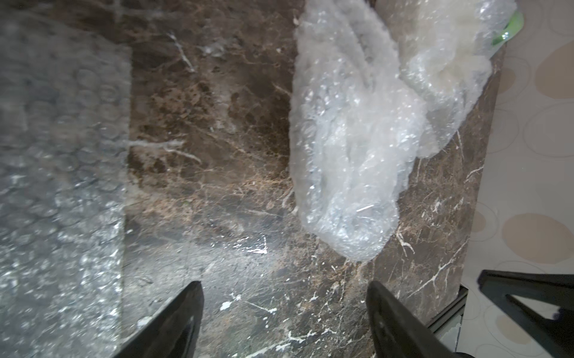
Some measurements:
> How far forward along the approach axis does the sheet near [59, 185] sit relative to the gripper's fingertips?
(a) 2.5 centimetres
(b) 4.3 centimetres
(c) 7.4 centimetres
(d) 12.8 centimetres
b
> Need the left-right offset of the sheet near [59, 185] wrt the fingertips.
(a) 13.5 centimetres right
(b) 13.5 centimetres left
b
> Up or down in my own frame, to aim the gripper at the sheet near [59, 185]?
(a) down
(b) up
b
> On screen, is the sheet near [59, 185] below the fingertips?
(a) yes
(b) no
b
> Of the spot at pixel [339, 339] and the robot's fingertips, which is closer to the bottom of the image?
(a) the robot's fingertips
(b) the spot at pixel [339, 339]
b
